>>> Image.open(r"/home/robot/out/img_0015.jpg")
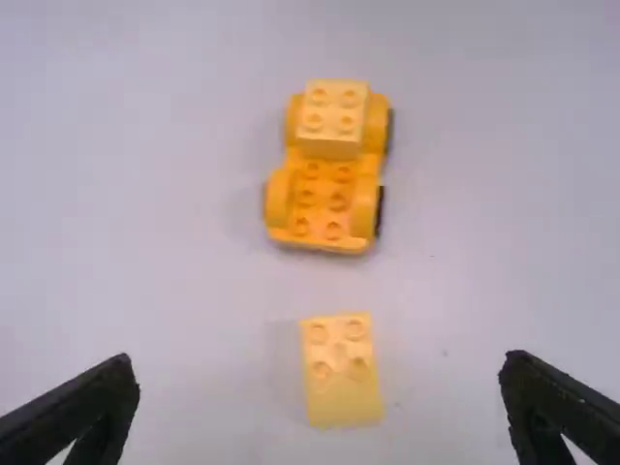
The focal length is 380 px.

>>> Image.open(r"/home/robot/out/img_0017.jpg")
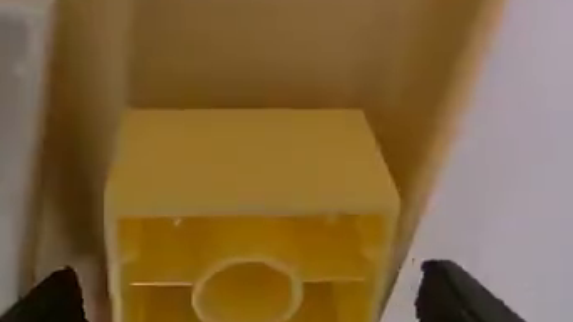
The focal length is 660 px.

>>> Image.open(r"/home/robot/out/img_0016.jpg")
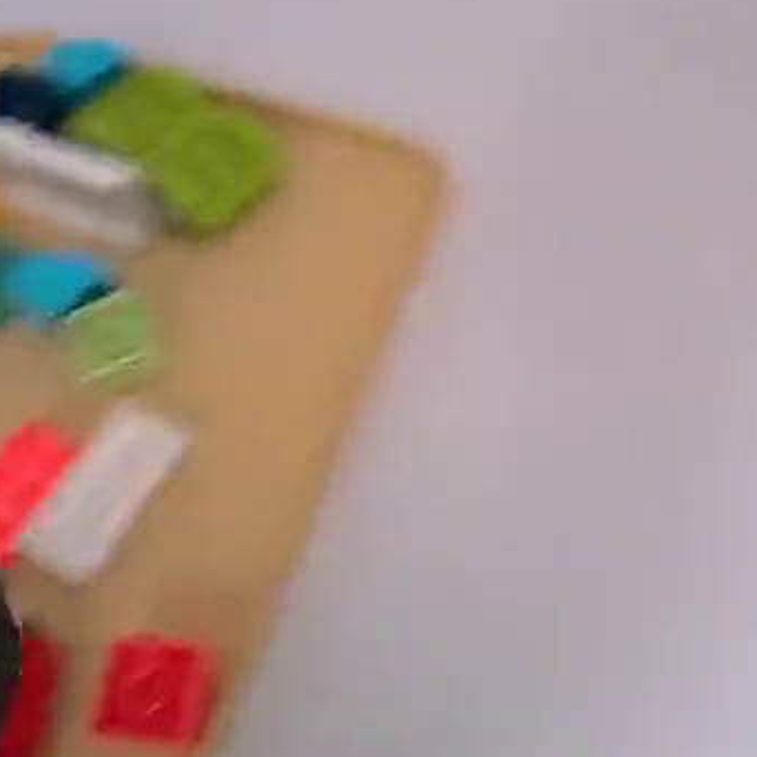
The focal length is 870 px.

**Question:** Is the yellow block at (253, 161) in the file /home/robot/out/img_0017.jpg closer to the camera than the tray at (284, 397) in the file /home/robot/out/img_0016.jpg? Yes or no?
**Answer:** Yes

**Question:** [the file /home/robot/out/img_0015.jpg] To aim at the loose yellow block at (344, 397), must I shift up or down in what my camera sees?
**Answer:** Down

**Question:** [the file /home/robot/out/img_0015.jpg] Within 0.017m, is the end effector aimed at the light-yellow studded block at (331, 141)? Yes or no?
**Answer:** No

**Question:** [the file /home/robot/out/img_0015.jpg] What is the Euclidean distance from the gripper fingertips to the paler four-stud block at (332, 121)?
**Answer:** 0.129m

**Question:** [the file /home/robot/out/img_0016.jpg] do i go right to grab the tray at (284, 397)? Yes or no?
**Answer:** No

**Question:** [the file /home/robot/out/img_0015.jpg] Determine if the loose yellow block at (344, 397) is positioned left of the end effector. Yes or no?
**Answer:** No

